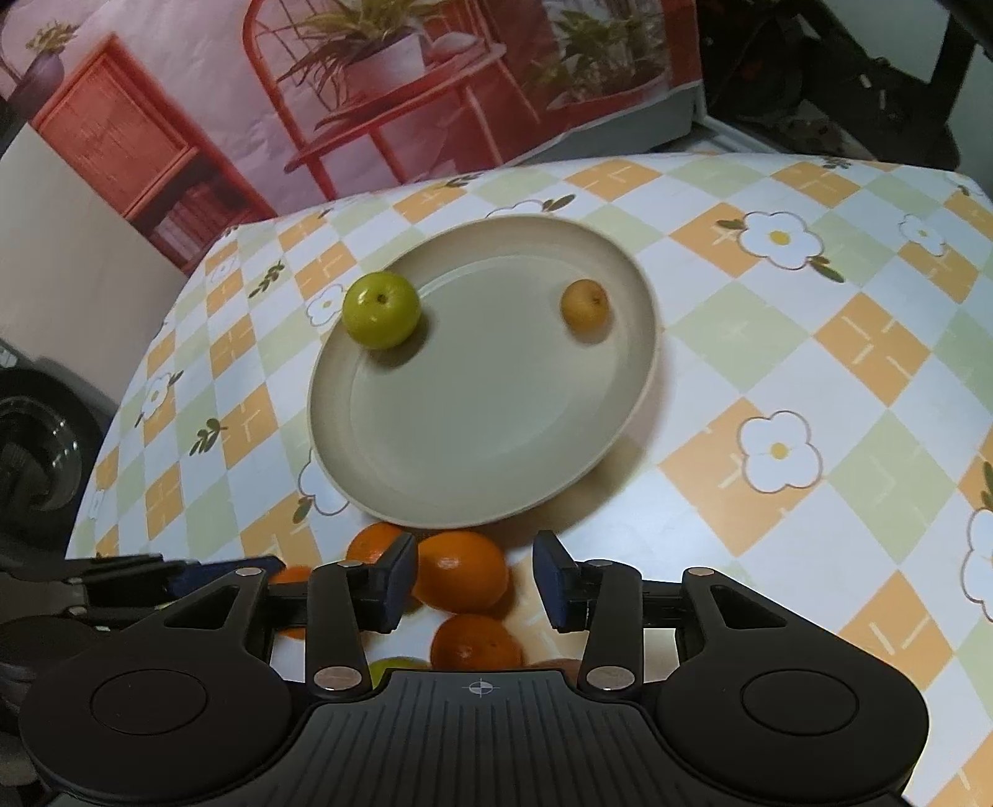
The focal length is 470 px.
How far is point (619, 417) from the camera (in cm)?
19.1
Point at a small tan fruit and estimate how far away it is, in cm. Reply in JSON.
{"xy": [585, 303], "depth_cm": 22.0}
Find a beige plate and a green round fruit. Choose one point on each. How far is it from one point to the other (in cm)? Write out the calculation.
Beige plate: pixel (472, 410), depth ≈ 24.3 cm
Green round fruit: pixel (380, 309), depth ≈ 25.6 cm
Gap in the image plane ≈ 7.9 cm
Depth gap = 25.6 - 24.3 = 1.3 cm
Straight-line distance = √(gap in the image plane² + depth gap²) = √(7.9² + 1.3²) = 8.0 cm
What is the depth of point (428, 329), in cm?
28.1
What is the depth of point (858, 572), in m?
0.138
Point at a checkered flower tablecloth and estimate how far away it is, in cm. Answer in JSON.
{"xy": [776, 348], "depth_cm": 19.5}
